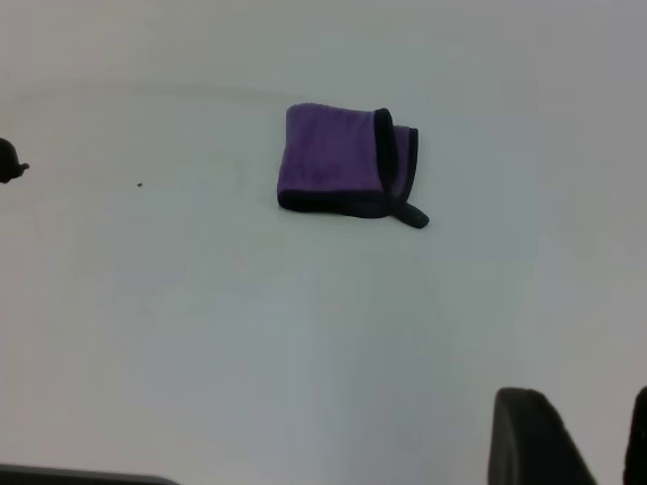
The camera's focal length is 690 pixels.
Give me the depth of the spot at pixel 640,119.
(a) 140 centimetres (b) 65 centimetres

b

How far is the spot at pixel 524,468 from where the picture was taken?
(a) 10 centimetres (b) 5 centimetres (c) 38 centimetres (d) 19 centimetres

a

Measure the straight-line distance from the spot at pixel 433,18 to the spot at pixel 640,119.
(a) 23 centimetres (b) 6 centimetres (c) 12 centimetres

a

